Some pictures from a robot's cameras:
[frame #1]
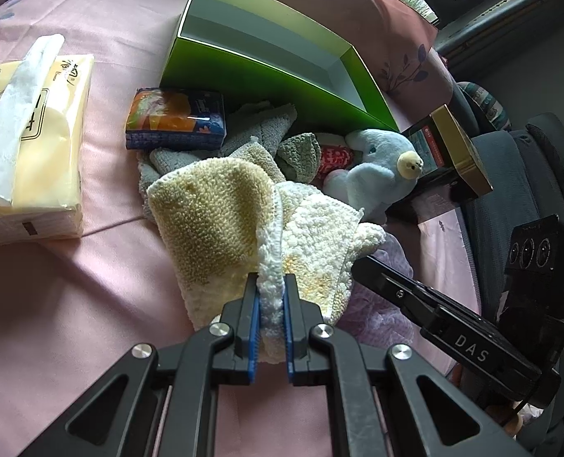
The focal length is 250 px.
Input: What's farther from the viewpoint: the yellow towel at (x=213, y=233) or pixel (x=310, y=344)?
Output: The yellow towel at (x=213, y=233) is further away.
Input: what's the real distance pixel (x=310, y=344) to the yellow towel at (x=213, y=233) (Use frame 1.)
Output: About 6.8 cm.
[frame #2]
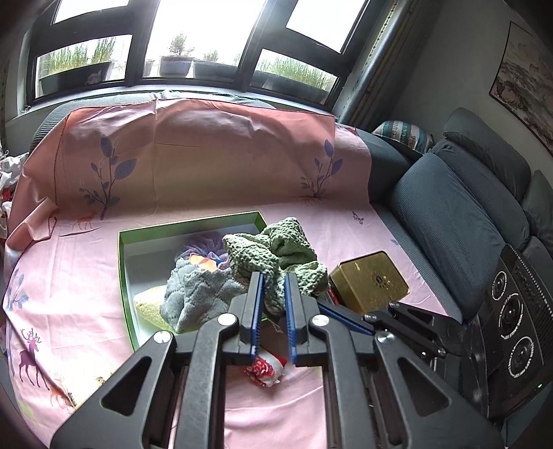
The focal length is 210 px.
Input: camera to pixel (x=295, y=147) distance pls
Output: Pixel (x=295, y=147) sits about 56.3 cm away.
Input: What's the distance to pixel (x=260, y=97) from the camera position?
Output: Depth: 99.1 cm.
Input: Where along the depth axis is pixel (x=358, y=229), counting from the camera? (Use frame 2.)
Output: Approximately 62.4 cm.
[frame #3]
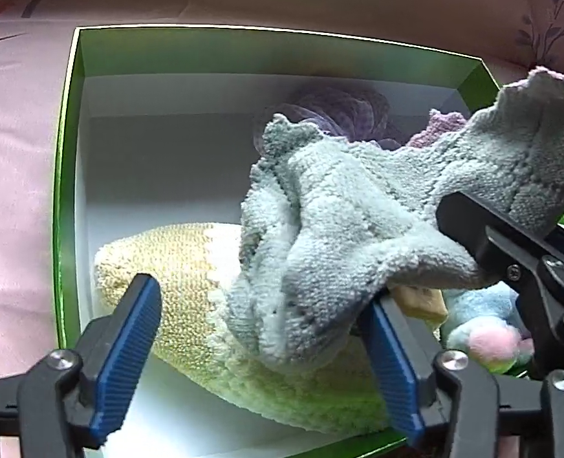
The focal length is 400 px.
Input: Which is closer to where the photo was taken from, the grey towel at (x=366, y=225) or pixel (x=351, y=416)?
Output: It's the grey towel at (x=366, y=225).
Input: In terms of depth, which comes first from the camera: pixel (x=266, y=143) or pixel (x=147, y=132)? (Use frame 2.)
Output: Pixel (x=147, y=132) is closer to the camera.
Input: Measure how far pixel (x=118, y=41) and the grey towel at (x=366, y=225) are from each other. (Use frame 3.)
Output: Best guess: 14.5 cm.
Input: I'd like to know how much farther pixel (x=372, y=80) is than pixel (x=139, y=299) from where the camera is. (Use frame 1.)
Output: Roughly 17.4 cm.
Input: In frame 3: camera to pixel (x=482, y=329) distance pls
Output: Close to 16.9 cm.
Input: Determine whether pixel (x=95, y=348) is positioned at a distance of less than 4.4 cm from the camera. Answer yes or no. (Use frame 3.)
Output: No.
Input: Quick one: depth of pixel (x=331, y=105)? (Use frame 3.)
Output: Roughly 21.7 cm.
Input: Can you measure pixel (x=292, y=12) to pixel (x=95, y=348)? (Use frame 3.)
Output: That's roughly 34.4 cm.
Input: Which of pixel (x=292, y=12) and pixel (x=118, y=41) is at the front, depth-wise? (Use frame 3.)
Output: Pixel (x=118, y=41) is in front.
